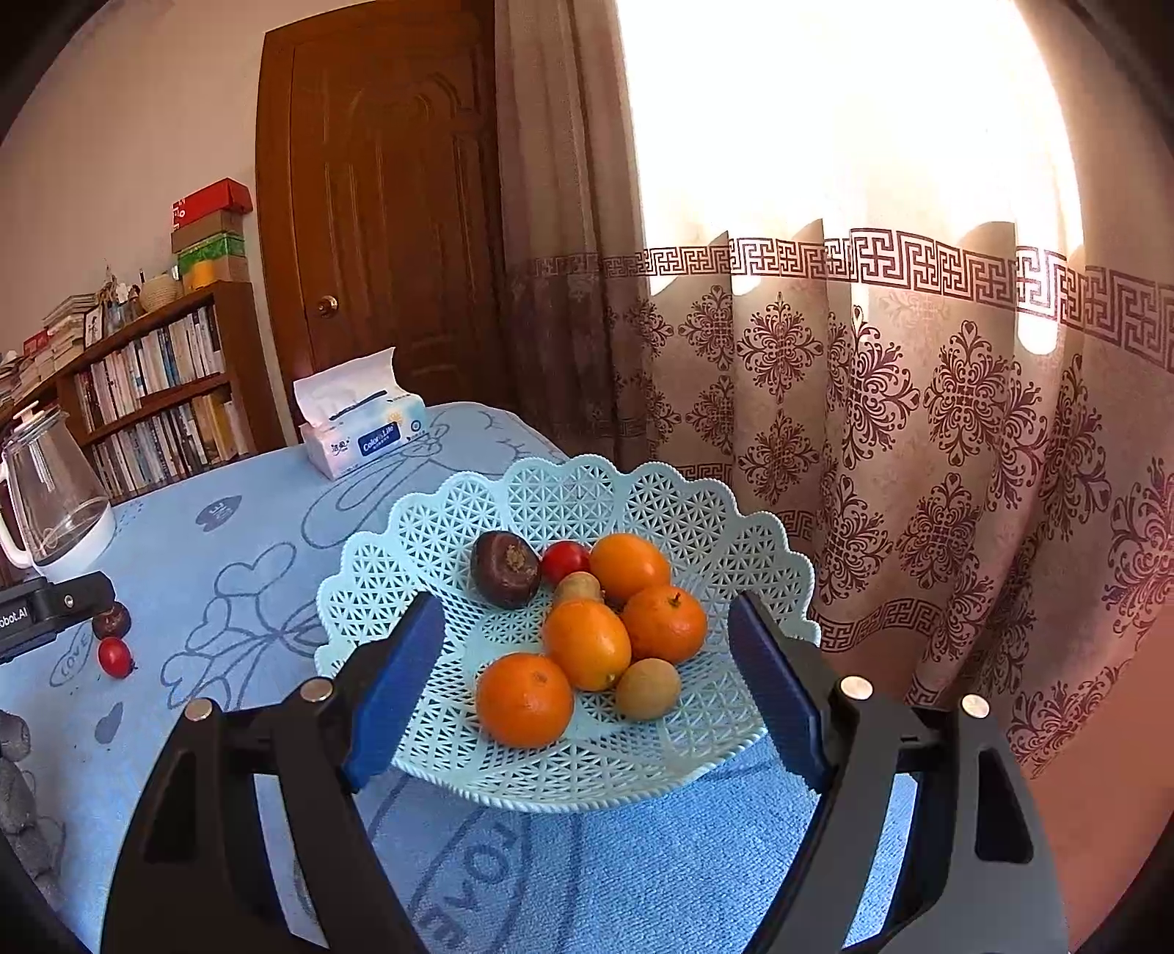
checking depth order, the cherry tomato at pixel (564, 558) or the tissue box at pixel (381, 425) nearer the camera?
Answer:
cherry tomato
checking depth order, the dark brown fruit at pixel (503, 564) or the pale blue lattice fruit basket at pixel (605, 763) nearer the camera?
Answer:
pale blue lattice fruit basket
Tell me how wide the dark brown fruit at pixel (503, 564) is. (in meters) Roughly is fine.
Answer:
0.04
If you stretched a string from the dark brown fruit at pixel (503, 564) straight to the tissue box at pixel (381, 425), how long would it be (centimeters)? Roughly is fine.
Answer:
28
